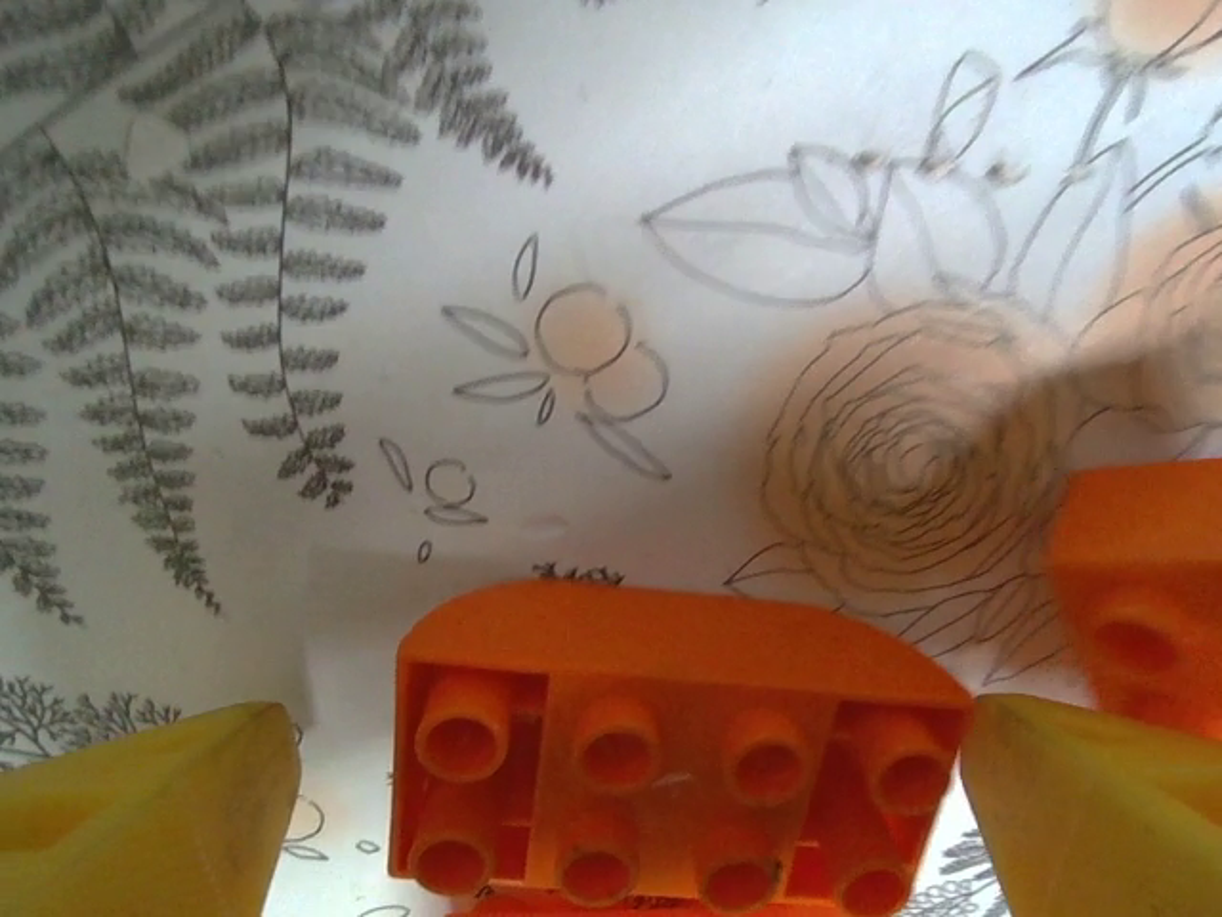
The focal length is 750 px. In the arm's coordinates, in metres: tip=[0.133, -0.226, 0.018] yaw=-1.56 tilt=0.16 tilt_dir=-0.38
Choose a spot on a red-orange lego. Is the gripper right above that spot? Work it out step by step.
Red-orange lego: pixel (669, 755)
Where the gripper would land: (631, 732)
Error right in the picture: about 0.004 m
Error up in the picture: about 0.004 m
Picture right, in the arm's axes = (cos(yaw), sin(yaw)) = (cos(-1.56), sin(-1.56)) = (0.011, -1.000)
Picture up, in the arm's axes = (-sin(yaw), cos(yaw)) = (1.000, 0.011)
Move = error right * picture right + error up * picture up = 0.004 * (0.011, -1.000) + 0.004 * (1.000, 0.011) = (0.004, -0.004) m
New position = tip + move = (0.133, -0.226) + (0.004, -0.004) = (0.137, -0.230) m
Distance to move = sqrt(0.004^2 + (-0.004)^2) = 0.006 m
Lined up (within 0.02 m)? 0.006 < 0.02, so yes
